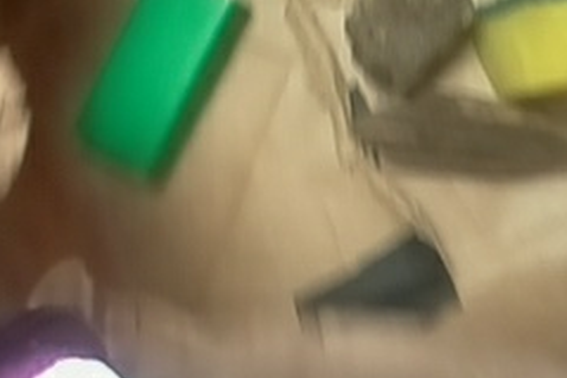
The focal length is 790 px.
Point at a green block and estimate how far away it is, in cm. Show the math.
Position in the image: (157, 79)
Edges: (113, 47), (207, 97)
Size in the image = √((207 - 113)² + (97 - 47)²) = 106 px
True size ≈ 3.2 cm
Depth = focal length · true size / size in the image = 790 · 3.2 / 106 = 23.8 cm
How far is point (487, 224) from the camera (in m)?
0.233
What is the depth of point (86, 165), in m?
0.245
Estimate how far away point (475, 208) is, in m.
0.234
